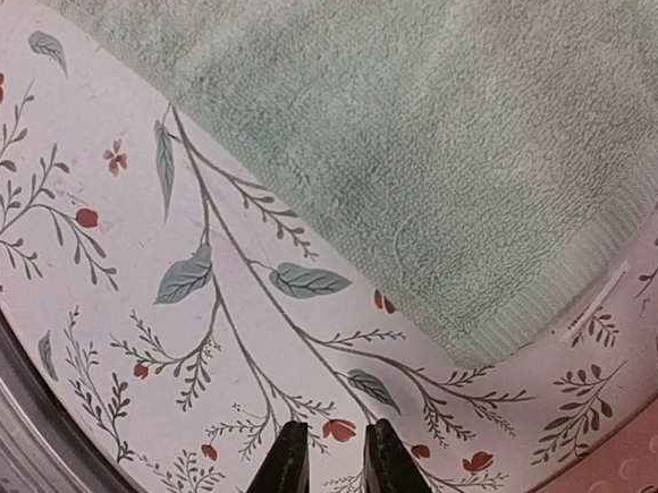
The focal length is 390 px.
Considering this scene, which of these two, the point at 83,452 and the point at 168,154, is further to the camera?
the point at 83,452

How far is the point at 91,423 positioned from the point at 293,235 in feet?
0.451

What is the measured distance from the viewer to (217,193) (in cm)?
11.2

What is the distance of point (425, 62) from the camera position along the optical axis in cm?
9.6

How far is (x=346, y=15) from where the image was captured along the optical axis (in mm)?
95

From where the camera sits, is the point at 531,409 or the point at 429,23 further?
the point at 531,409

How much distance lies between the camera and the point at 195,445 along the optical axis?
0.455ft

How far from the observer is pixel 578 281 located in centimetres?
10.6

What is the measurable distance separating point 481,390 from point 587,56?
113mm

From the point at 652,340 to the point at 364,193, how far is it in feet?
0.403

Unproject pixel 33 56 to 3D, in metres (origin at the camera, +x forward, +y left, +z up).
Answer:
(0.106, 0.115, 0.073)

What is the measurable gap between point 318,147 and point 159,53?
6.0 cm

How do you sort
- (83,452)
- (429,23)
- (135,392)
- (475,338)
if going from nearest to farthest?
(429,23) < (475,338) < (135,392) < (83,452)

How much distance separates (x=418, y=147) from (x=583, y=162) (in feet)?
0.171

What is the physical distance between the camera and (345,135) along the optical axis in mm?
103

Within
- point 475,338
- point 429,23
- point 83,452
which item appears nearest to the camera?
point 429,23

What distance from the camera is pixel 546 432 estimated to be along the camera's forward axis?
12.0 centimetres

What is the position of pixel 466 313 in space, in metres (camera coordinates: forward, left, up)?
(0.112, -0.042, -0.021)

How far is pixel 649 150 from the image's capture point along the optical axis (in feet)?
0.303

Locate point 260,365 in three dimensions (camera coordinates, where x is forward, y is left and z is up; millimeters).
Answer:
(124, 23, -40)

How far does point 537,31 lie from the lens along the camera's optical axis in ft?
0.292

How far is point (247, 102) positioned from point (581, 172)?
0.101 m

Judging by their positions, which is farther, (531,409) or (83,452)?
(83,452)
